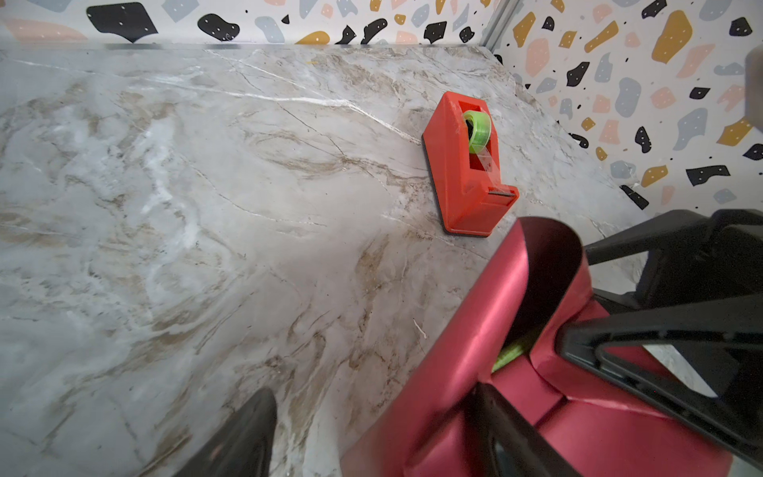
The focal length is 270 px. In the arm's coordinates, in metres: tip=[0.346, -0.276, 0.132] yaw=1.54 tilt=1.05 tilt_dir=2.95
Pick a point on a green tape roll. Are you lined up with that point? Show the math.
Green tape roll: at (481, 121)
Going straight down, the gripper lands at: (328, 419)
Offset right in the image ≈ 0.128 m
Offset up in the image ≈ 0.255 m
Image right, in the arm's axes = (cos(yaw), sin(yaw)) = (cos(1.54), sin(1.54)) = (0.031, 1.000)
Image up, in the arm's axes = (-sin(yaw), cos(yaw)) = (-1.000, 0.031)
Move = offset right × image right + offset up × image up = 0.128 × (0.031, 1.000) + 0.255 × (-1.000, 0.031) = (-0.251, 0.136) m
New position = tip + move = (0.346, -0.276) + (-0.251, 0.136) = (0.095, -0.140) m
Length of the move = √((-0.251)² + 0.136²) = 0.285 m
Lined up (within 0.02 m)? 0.285 ≥ 0.02, so no
